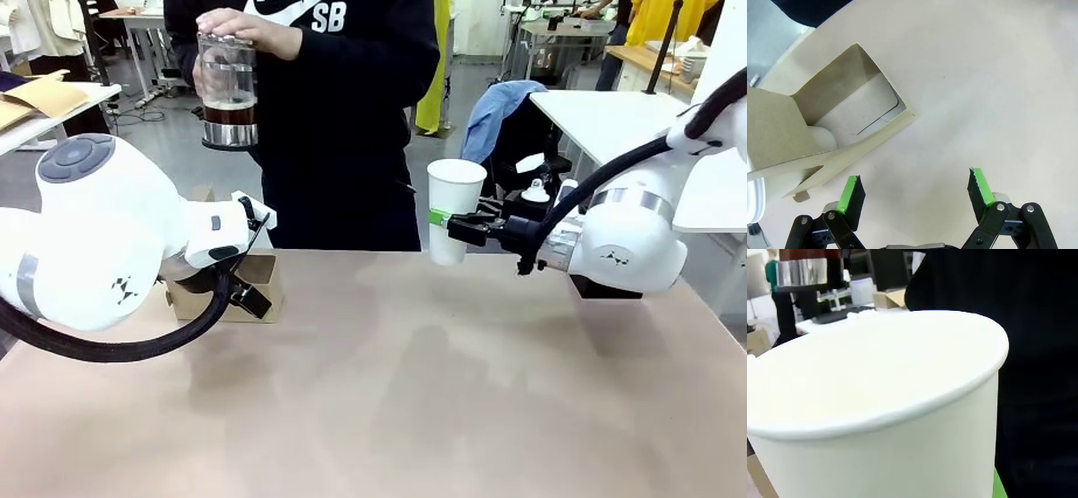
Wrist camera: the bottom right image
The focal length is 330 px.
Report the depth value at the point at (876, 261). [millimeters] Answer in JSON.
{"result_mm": 6571}
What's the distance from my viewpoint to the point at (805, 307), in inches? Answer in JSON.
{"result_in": 161.2}
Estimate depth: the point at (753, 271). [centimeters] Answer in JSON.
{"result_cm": 546.3}
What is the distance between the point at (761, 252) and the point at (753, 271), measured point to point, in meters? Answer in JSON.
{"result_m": 0.414}
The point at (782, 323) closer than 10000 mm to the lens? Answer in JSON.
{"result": true}
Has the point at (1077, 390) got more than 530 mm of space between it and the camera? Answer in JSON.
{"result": false}
